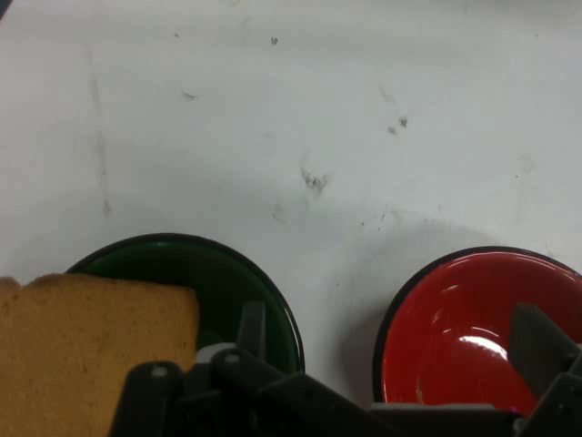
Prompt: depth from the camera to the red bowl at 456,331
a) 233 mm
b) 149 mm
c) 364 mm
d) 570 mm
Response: c

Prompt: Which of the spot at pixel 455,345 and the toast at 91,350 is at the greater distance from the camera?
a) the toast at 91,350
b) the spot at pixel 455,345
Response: b

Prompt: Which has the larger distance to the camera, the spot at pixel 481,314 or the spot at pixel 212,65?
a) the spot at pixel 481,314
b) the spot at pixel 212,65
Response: b

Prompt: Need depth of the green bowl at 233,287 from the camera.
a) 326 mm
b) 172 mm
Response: a

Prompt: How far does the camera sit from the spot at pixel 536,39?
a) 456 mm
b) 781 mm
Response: a

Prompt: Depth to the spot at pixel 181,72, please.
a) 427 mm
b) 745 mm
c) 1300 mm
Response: a

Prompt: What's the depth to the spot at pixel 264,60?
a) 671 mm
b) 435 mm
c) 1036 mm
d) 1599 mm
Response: b

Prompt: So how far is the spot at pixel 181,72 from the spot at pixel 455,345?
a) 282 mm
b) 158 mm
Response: a

